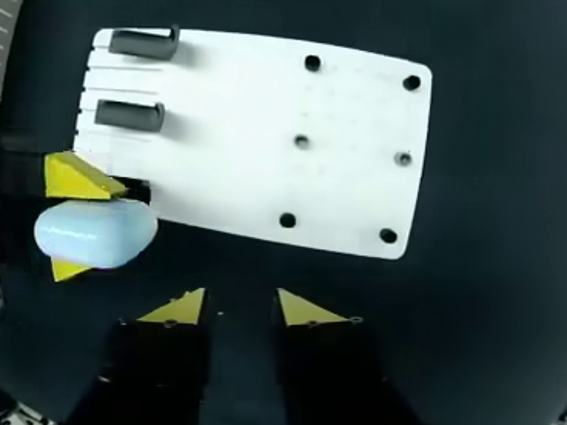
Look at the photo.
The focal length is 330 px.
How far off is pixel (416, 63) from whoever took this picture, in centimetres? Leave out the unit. 22.7
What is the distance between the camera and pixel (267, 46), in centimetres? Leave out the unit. 22.9
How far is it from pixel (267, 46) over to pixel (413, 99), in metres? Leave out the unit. 0.123
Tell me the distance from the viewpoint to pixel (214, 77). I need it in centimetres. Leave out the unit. 23.4
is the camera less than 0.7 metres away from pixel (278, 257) Yes.
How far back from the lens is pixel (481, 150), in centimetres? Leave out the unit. 24.3
